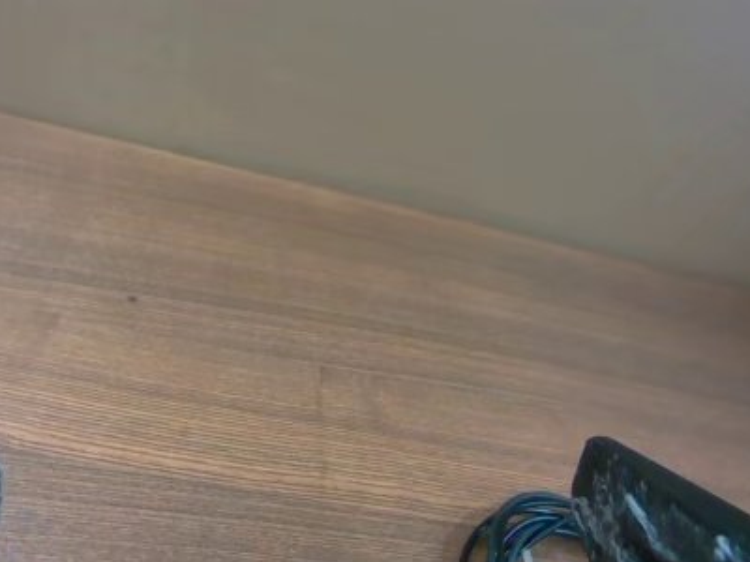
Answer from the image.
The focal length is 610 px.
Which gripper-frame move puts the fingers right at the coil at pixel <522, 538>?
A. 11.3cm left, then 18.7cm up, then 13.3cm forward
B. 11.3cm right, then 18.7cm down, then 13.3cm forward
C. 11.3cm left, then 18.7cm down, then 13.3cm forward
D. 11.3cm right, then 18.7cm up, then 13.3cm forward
B
